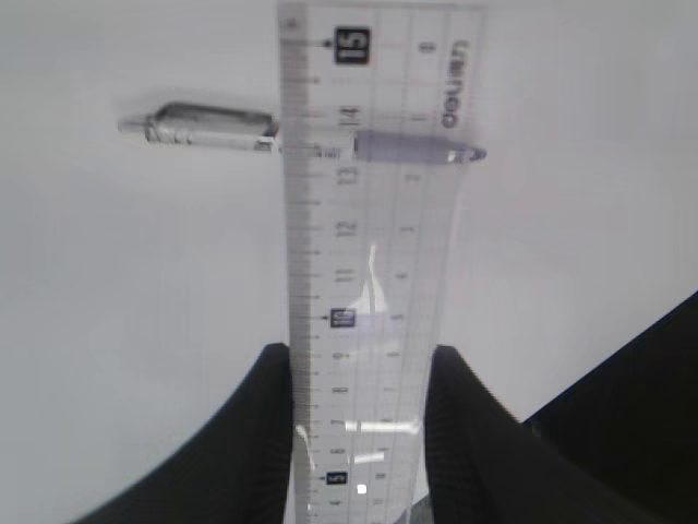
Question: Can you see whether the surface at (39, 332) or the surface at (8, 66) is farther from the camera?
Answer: surface at (39, 332)

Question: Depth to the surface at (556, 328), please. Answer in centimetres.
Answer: 26.7

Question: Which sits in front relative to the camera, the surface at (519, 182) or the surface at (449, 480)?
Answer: surface at (449, 480)

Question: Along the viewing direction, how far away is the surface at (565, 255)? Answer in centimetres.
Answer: 25.4

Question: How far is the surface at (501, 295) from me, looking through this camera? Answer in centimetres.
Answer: 26.0

